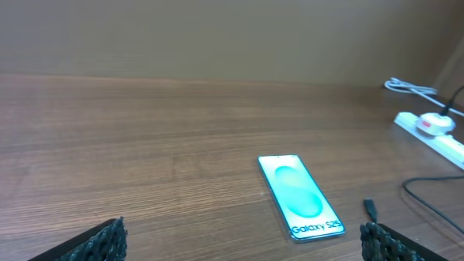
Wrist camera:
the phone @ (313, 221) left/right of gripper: right
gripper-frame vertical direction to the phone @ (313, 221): down
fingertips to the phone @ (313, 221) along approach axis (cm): 16.0
